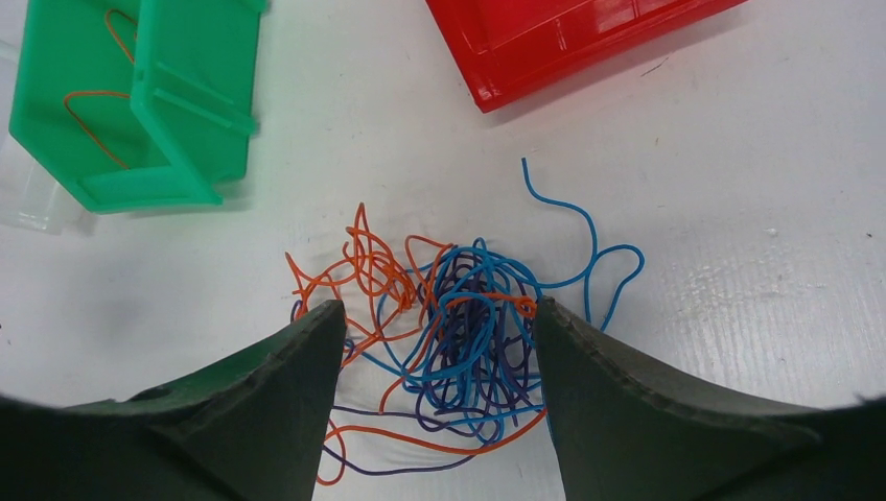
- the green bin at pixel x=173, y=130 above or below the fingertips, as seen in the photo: above
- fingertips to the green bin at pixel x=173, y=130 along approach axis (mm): 126
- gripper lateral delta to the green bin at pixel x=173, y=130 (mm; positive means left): 146
